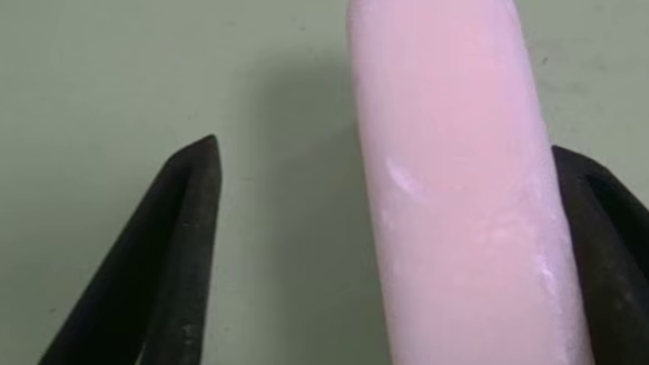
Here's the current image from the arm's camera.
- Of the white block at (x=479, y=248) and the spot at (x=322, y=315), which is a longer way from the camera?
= spot at (x=322, y=315)
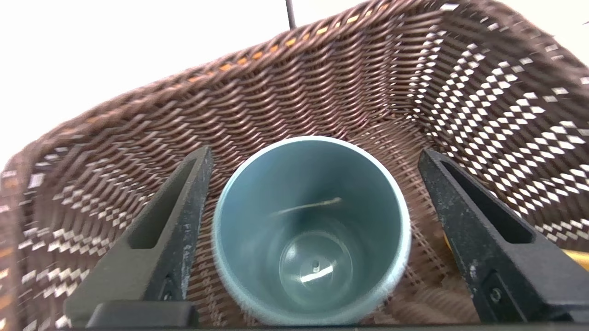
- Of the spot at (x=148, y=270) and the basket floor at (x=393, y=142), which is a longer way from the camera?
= basket floor at (x=393, y=142)
